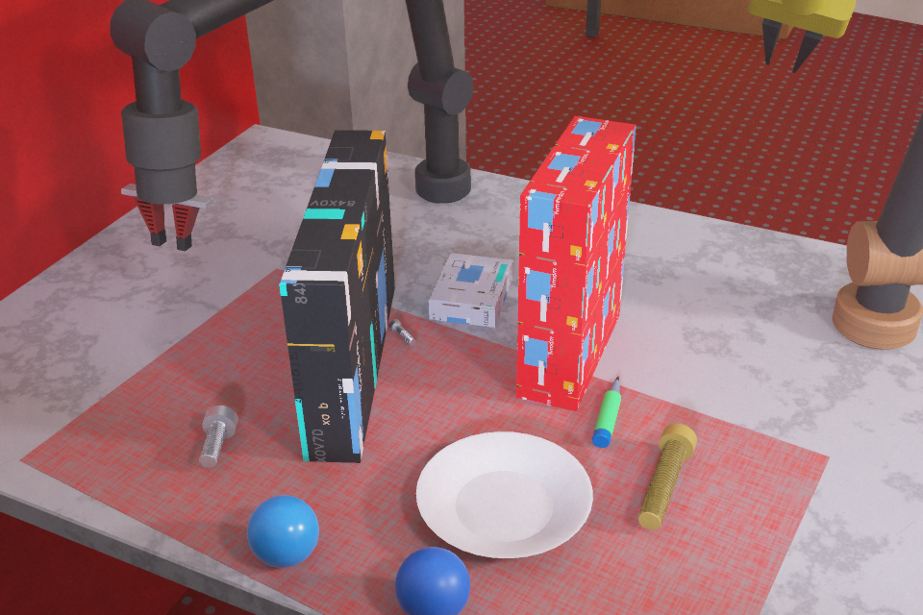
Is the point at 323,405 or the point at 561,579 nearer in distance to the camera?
the point at 561,579

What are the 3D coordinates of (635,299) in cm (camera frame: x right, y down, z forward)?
(18.9, -0.9, 115.5)

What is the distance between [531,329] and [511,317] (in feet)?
0.539

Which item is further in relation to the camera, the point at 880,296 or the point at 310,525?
the point at 880,296

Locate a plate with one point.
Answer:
[504,495]

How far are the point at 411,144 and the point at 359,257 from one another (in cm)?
155.1

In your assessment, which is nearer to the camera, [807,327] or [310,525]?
[310,525]

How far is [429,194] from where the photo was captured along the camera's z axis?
1329mm

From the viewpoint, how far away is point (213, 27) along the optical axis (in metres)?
1.002

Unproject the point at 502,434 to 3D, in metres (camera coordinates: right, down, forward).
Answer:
(0.037, 0.114, 0.947)

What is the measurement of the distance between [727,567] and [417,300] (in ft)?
1.516

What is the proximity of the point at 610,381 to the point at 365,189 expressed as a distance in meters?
0.304

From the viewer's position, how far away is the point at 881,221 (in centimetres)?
101.9

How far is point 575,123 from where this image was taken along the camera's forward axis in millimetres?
1003

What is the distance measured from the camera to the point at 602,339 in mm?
1057

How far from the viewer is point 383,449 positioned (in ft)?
3.162

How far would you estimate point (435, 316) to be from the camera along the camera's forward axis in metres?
1.125

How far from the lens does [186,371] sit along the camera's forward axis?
1062 millimetres
